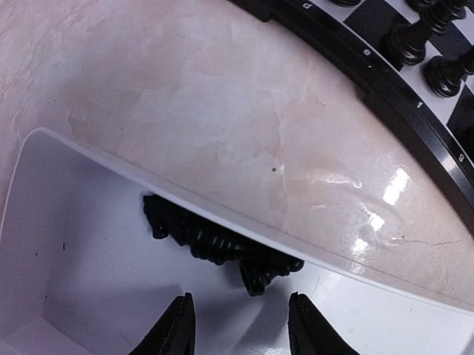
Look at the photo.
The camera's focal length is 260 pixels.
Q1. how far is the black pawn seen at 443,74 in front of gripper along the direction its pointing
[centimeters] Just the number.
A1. 3

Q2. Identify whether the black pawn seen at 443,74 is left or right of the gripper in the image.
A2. right

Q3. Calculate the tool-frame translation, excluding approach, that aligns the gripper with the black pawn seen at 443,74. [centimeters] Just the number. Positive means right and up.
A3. [9, 9]

